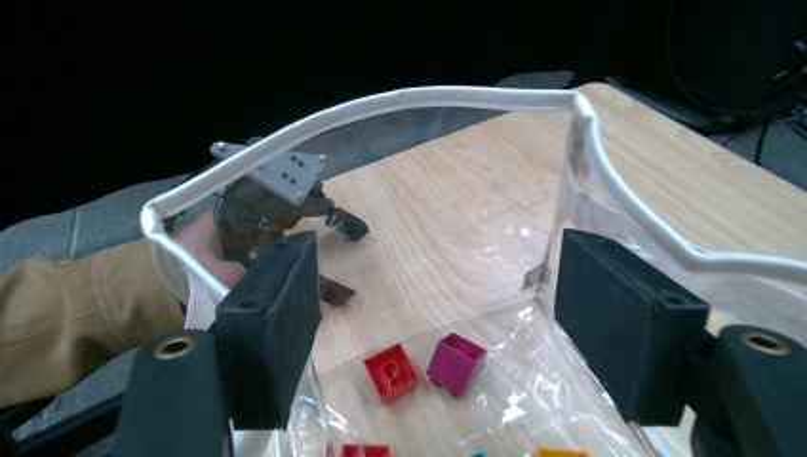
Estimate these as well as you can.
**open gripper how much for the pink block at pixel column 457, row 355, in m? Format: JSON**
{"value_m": 0.028}

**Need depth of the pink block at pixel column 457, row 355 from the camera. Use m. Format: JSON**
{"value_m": 0.298}

